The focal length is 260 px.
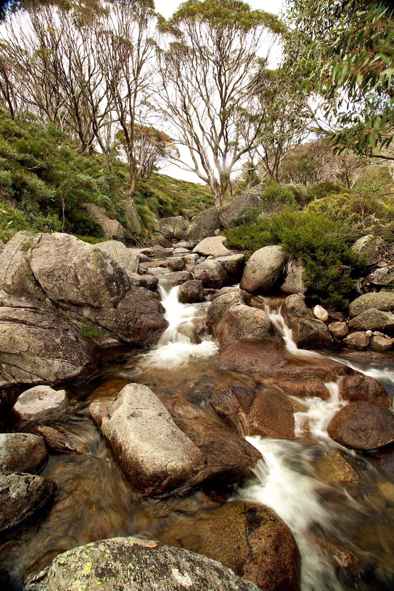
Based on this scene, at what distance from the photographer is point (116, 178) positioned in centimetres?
2122

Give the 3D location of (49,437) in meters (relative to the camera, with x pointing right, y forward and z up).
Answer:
(-2.02, 3.57, -1.94)

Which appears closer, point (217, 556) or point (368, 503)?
point (217, 556)

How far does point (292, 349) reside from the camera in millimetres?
6387

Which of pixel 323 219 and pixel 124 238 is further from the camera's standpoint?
pixel 124 238

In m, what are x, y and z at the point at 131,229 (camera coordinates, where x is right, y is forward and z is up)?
(-4.50, 17.73, 4.50)

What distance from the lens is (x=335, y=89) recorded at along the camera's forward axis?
4.96 meters

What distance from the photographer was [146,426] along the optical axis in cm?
335

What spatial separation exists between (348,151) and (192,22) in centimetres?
2014

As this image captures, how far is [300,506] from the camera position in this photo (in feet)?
10.3

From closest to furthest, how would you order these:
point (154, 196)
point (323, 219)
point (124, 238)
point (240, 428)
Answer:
point (240, 428)
point (323, 219)
point (124, 238)
point (154, 196)

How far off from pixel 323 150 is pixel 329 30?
74.0 ft

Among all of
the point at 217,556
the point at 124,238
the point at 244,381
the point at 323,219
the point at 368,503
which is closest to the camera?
the point at 217,556

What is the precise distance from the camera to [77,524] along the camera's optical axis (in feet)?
8.66

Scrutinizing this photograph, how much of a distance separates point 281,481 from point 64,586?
9.07 ft

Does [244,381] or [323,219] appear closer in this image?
[244,381]

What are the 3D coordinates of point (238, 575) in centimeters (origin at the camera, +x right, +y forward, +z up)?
(36, 225, -242)

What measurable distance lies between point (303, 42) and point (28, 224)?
10011mm

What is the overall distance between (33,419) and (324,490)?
14.0 ft

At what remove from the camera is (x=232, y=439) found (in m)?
3.73

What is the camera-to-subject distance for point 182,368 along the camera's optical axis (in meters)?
5.76

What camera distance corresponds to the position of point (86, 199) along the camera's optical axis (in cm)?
1484

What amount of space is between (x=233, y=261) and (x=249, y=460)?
783cm
